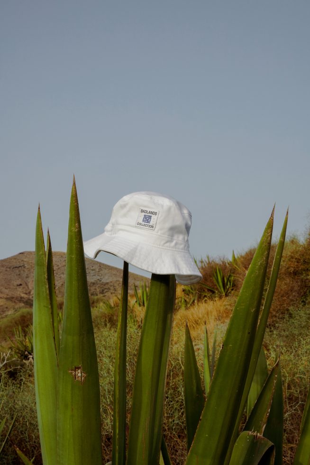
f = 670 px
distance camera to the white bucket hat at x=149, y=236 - 1781mm
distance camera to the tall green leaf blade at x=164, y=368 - 1734mm
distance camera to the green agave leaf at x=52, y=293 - 1866mm
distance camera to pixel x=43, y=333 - 1765mm
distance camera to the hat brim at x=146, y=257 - 1726mm
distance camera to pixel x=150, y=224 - 1794mm
